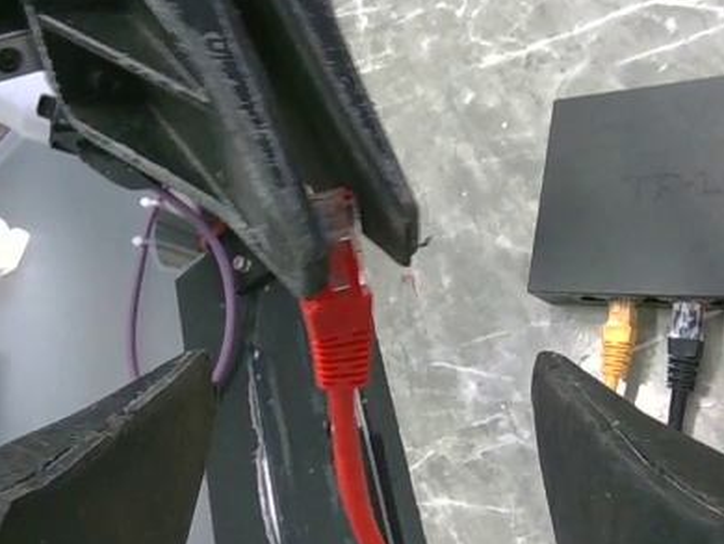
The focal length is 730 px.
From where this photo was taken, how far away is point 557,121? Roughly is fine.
36 cm
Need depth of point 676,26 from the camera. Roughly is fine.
36 cm
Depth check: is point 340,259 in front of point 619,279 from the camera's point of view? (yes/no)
Yes
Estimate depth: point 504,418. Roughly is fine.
36 cm
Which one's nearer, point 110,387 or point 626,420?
Point 626,420
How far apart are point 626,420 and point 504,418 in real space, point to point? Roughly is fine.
27 cm
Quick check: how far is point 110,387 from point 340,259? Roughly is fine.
50 cm
